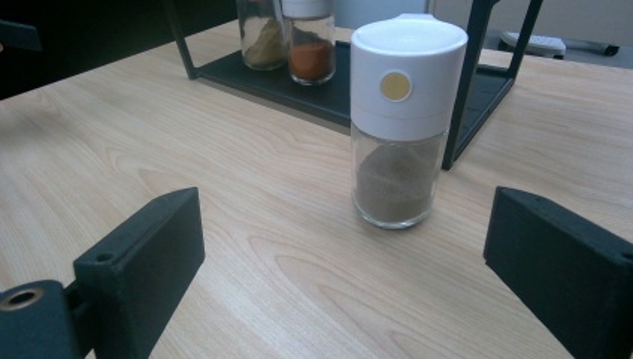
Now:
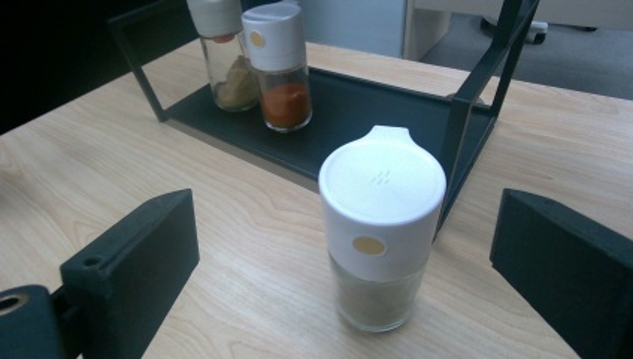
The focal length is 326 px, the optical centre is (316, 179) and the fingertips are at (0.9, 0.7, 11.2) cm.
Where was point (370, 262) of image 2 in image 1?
[394, 111]
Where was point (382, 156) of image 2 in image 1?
[411, 25]
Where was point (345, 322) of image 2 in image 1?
[361, 222]
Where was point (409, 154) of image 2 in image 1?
[434, 24]
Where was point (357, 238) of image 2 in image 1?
[385, 76]
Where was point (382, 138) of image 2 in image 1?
[410, 18]
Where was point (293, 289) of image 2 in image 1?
[311, 199]
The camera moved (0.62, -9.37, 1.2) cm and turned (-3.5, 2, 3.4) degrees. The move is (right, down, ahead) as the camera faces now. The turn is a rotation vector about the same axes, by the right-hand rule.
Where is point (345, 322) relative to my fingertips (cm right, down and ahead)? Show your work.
Match in image 1: (361, 222)
Lens distortion: small
With the camera's turn undone = (361, 222) rotated by (3.5, -2, -3.4) degrees = (351, 199)
Disparity in y = 199 - 322 = -123 px
Pixels from centre = 199 - 179 = 20 px
Depth = (focal length * move down - pixels from centre * move ahead) / disparity = (326 * (-9.37) - 20 * 1.2) / (-123) = (-3054.62 - 24) / (-123) = -3078.62 / (-123) = 25.0 cm
Right of the camera = (x - centre x) * depth / focal length = (345 - 316) * 25.0 / 326 = 2.2 cm
Down from the camera = (y - centre y) * depth / focal length = (322 - 179) * 25.0 / 326 = 11.0 cm
From the fingertips = (right, down, depth) - fingertips = (2.2, 11.0, 25.0) - (0.9, 0.7, 11.2) = (1.3, 10.3, 13.8) cm
If I closed now, would that point be between the fingertips? no
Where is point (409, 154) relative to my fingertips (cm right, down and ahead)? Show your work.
Match in image 1: (434, 24)
Lens distortion: small
With the camera's turn undone = (434, 24) rotated by (3.5, -2, -3.4) degrees = (415, -6)
Disparity in y = -6 - 154 = -160 px
Pixels from centre = -6 - 179 = -185 px
Depth = (focal length * move down - pixels from centre * move ahead) / disparity = (326 * (-9.37) - (-185) * 1.2) / (-160) = (-3054.62 - (-222)) / (-160) = -2832.62 / (-160) = 17.7 cm
Right of the camera = (x - centre x) * depth / focal length = (409 - 316) * 17.7 / 326 = 5.0 cm
Down from the camera = (y - centre y) * depth / focal length = (154 - 179) * 17.7 / 326 = -1.4 cm
From the fingertips = (right, down, depth) - fingertips = (5.0, -1.4, 17.7) - (0.9, 0.7, 11.2) = (4.1, -2.1, 6.5) cm
If I closed now, would that point be between the fingertips? no
